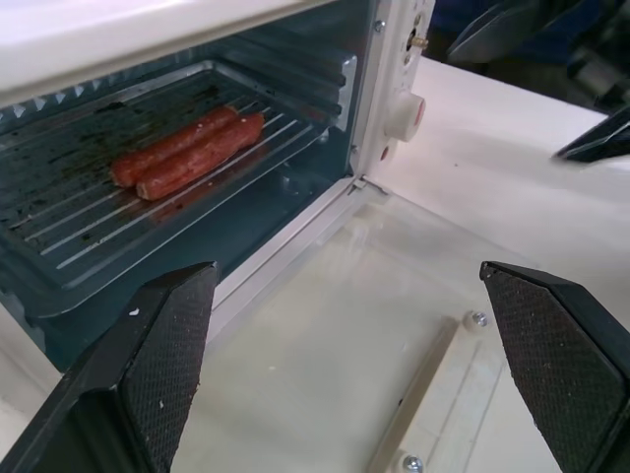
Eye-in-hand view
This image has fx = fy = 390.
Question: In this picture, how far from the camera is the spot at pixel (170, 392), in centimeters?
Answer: 7.2 cm

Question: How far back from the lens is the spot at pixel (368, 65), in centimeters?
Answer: 26.5 cm

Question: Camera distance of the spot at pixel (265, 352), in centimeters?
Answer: 24.1 cm

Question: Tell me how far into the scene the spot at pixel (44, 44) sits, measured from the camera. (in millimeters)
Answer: 91 mm

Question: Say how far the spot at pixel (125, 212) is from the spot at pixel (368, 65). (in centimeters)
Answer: 18.5 cm

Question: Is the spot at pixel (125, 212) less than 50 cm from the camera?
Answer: yes

